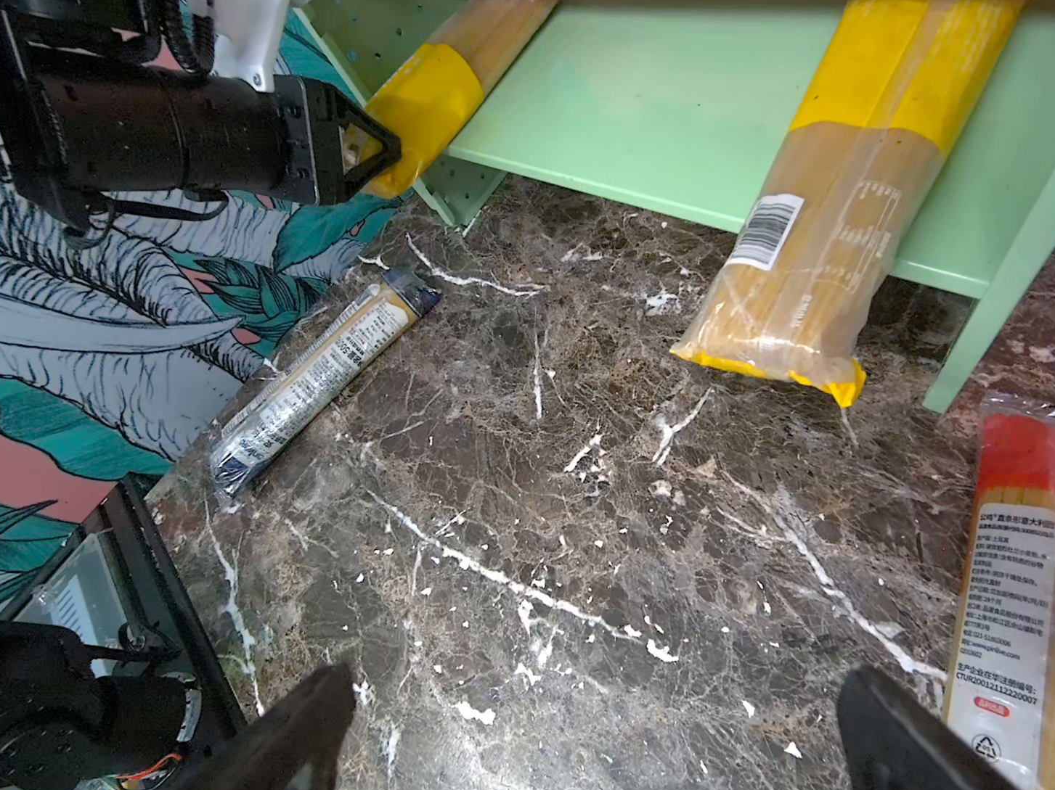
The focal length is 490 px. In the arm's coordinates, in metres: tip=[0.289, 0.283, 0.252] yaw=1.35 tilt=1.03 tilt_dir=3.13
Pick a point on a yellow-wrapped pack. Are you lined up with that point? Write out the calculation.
Yellow-wrapped pack: at (426, 101)
Where the gripper would land, going straight down: (718, 711)
Error right in the image ≈ -0.156 m
Error up in the image ≈ 0.395 m
Image right, in the arm's axes = (cos(yaw), sin(yaw)) = (cos(1.35), sin(1.35)) = (0.219, 0.976)
Image up, in the arm's axes = (-sin(yaw), cos(yaw)) = (-0.976, 0.219)
Move = error right × image right + error up × image up = -0.156 × (0.219, 0.976) + 0.395 × (-0.976, 0.219) = (-0.420, -0.066) m
New position = tip + move = (0.289, 0.283) + (-0.420, -0.066) = (-0.131, 0.217) m
Distance to move = √((-0.420)² + (-0.066)²) = 0.425 m
Lined up (within 0.02 m)? 0.425 ≥ 0.02, so no
